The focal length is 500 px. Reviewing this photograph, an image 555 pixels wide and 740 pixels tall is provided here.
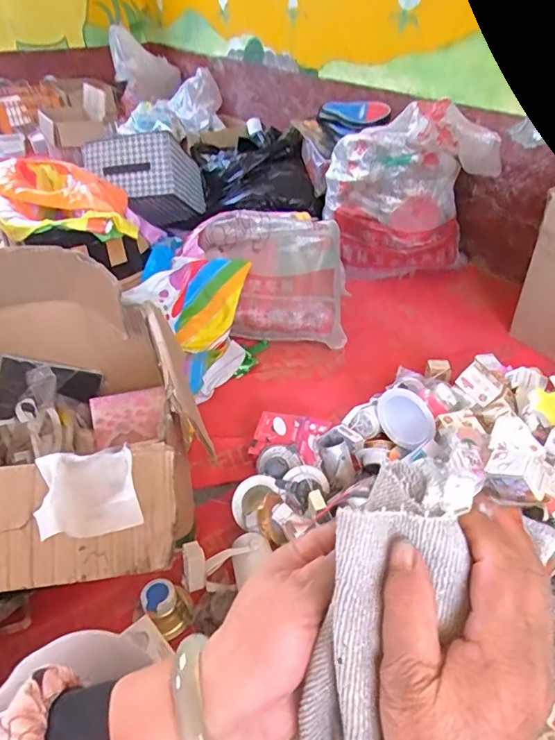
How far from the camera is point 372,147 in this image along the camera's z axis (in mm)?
1473

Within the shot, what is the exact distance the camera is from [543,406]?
3.303 feet

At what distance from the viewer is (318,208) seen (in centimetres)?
186.0

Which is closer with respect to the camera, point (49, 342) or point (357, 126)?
point (49, 342)

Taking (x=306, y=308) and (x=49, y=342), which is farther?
(x=306, y=308)

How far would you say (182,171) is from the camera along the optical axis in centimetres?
156.8

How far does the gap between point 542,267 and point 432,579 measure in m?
1.34

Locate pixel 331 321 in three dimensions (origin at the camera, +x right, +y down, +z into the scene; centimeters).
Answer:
(15.5, -13.9, 141.6)

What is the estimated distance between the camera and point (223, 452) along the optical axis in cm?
112.3

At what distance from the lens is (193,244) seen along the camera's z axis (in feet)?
4.81

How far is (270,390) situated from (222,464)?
0.960 ft

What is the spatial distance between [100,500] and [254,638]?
17.07 inches

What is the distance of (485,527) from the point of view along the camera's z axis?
231 millimetres

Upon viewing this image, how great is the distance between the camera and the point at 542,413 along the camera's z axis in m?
1.00

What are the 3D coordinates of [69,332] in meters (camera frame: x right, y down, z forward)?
(-0.412, -0.075, 0.983)

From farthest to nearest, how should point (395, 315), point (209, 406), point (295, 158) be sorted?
1. point (295, 158)
2. point (395, 315)
3. point (209, 406)

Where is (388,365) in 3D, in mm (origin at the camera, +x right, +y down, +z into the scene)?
(312, -13, 1394)

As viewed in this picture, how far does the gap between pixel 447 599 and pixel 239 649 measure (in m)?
0.10

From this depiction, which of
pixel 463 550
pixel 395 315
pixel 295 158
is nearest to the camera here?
pixel 463 550

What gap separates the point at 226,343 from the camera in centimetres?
134.0

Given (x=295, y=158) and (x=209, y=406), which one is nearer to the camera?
(x=209, y=406)

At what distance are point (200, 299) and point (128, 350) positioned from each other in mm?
435

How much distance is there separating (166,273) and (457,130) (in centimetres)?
94.0
